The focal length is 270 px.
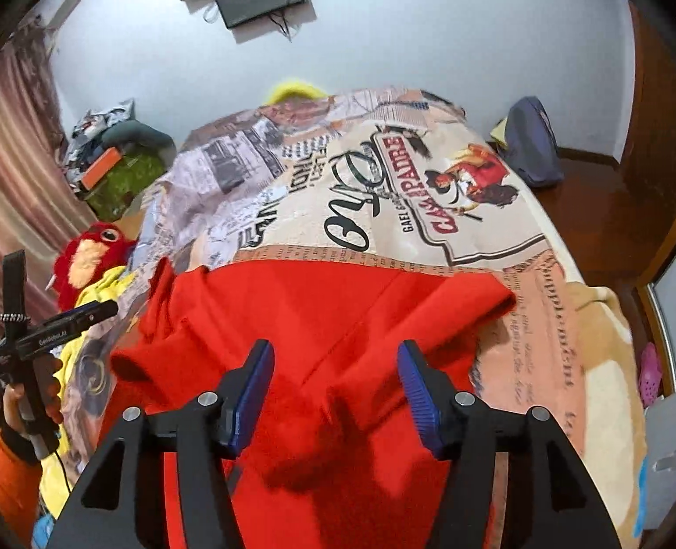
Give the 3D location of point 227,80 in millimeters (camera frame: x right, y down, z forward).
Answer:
(-572, -1019, 1048)

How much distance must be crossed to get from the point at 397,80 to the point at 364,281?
1252 millimetres

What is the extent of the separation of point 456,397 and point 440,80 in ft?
4.635

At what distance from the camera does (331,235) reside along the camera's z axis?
30.9cm

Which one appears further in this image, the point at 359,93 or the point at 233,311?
the point at 359,93

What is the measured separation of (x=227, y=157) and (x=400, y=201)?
41.1 centimetres

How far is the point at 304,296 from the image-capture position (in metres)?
0.247

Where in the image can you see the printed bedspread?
(385, 187)

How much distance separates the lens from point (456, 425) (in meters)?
0.064

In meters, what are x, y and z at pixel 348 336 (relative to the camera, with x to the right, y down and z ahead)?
(0.009, 0.053, 0.223)

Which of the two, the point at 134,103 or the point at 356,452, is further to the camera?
the point at 134,103

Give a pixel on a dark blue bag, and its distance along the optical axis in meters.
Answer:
(532, 139), 0.889 meters

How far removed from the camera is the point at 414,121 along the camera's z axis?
0.458m

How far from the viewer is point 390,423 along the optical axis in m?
0.175

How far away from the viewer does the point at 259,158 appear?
529mm

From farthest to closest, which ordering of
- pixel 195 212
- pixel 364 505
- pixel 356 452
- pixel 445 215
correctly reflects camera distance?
pixel 195 212
pixel 445 215
pixel 356 452
pixel 364 505

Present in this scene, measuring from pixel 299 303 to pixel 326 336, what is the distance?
4.1 centimetres

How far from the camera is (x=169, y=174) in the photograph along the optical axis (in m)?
0.490

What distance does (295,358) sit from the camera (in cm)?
22.0
